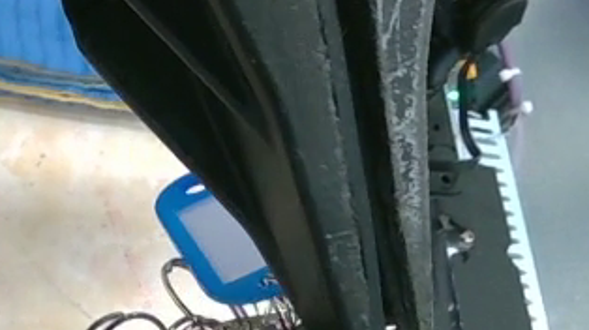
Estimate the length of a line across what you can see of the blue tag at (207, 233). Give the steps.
Actual span ≈ 2.9 cm
Opposite edges: (176, 183), (250, 302)
Span in the image = √((250 - 176)² + (302 - 183)²) = 140 px
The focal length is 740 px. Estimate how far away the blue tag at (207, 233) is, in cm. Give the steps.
Distance = focal length · actual span / span in the image = 740 · 2.9 / 140 = 15.3 cm
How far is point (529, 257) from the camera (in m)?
0.480
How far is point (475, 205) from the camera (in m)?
0.479
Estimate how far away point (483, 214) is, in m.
0.479
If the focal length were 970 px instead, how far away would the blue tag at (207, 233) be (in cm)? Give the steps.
Distance = focal length · actual span / span in the image = 970 · 2.9 / 140 = 20.1 cm
